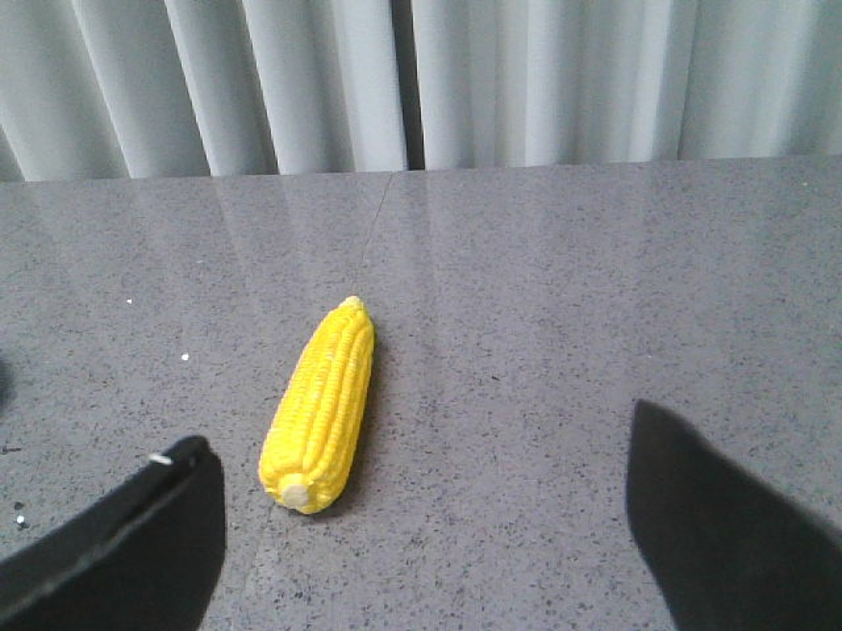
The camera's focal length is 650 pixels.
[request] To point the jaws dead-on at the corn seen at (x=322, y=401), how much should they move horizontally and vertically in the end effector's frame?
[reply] left by 5.7 cm, down by 11.0 cm
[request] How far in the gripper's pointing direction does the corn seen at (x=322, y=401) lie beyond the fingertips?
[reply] 22.3 cm
